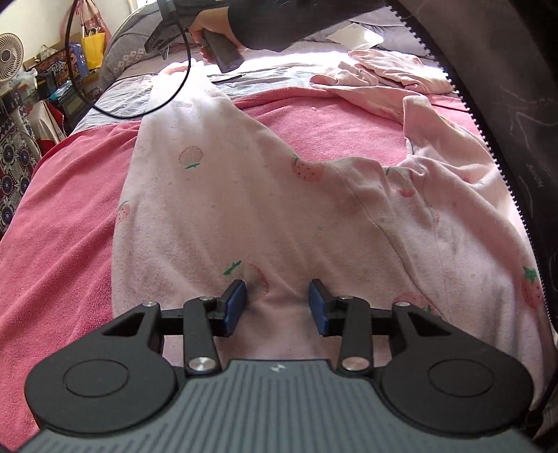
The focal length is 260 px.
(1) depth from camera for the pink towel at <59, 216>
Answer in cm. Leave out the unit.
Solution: 18.5
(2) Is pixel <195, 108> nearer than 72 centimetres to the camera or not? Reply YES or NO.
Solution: YES.
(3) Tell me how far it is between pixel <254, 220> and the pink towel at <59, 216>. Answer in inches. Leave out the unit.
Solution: 7.8
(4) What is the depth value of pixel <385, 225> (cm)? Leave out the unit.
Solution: 16.1
